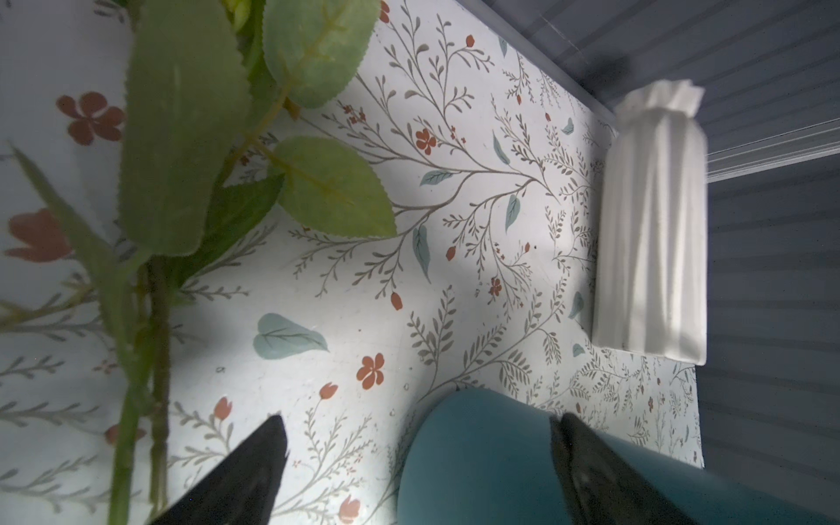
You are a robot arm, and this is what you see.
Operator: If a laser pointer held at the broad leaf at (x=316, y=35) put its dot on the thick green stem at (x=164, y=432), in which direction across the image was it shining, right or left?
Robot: Left
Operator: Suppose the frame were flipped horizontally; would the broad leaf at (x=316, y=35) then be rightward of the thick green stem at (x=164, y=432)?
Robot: No
